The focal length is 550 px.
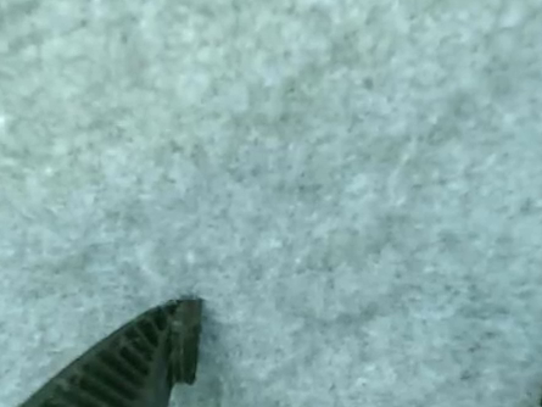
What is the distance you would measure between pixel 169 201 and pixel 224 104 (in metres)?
0.026

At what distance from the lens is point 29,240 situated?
0.131 m

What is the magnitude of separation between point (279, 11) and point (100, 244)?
6.8cm

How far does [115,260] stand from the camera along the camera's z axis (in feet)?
0.434

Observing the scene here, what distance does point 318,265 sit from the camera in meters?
0.132

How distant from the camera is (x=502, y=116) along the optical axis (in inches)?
4.84

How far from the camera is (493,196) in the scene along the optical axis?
12.7 centimetres

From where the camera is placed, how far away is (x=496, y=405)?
0.458 feet

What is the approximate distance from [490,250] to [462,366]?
30mm

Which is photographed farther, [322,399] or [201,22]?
[322,399]

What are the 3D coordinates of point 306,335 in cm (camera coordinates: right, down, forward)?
(0.9, 3.3, 13.7)

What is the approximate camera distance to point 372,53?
120 millimetres

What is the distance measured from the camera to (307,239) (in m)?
0.131

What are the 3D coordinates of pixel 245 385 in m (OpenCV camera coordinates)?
(-0.007, 0.047, 0.140)

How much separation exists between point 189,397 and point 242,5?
97mm

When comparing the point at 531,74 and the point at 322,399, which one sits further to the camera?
the point at 322,399

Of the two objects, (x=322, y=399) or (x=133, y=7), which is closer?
(x=133, y=7)

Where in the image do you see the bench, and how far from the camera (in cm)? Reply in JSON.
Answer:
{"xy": [261, 93], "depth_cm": 12.2}
